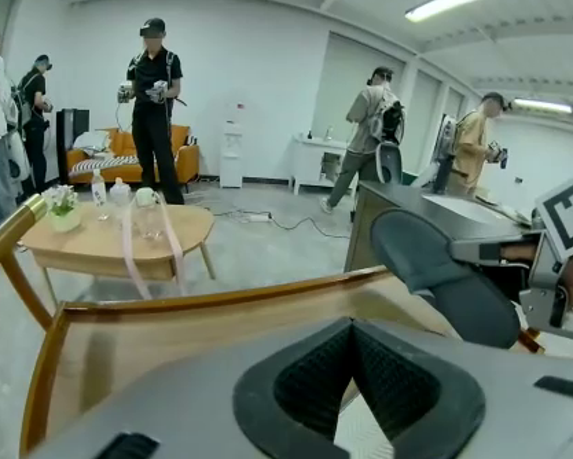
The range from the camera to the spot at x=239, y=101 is 249 cm.
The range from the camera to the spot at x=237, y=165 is 278 cm.
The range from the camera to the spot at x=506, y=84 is 189 cm.
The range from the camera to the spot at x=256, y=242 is 171 cm.
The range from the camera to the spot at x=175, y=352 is 22 cm.
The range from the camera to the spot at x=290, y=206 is 246 cm.
